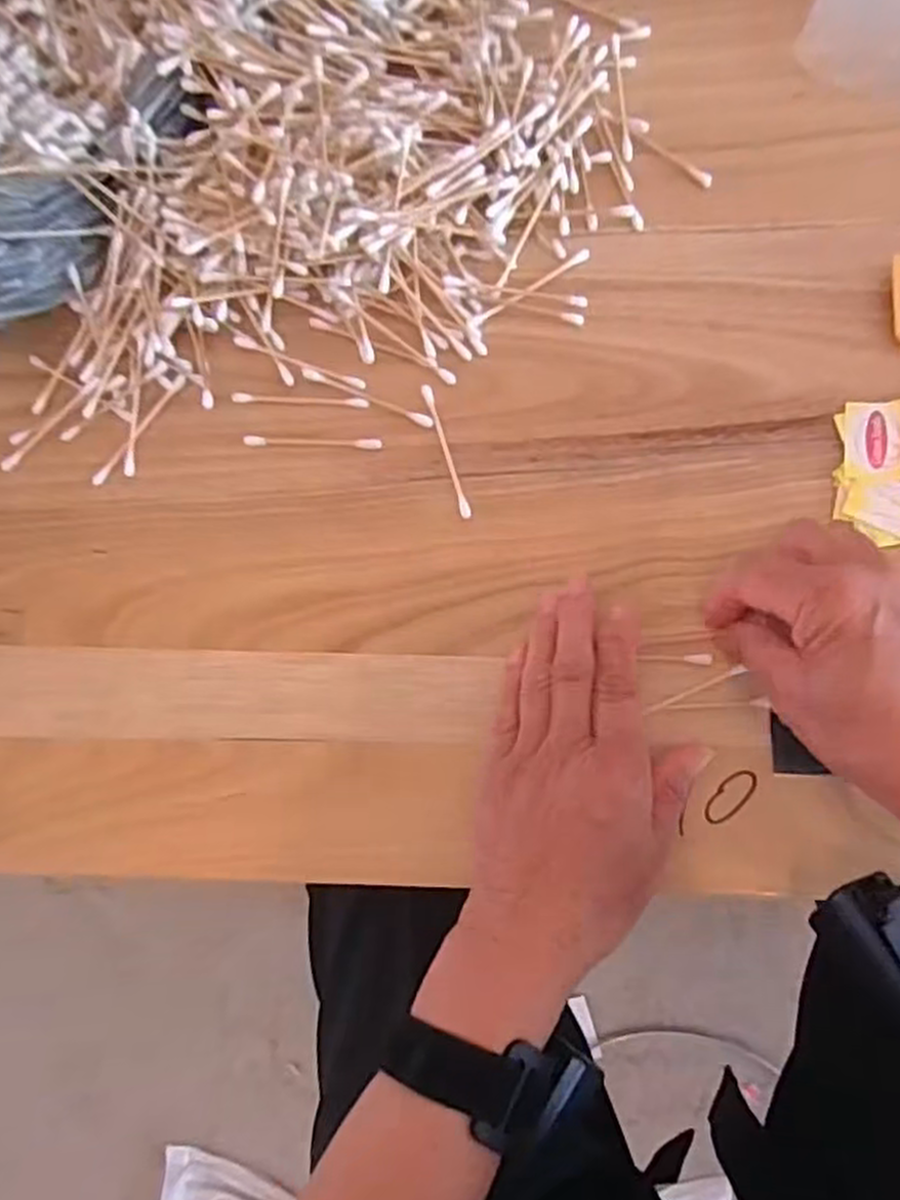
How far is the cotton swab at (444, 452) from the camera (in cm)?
39.1
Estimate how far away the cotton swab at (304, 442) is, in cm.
39.7
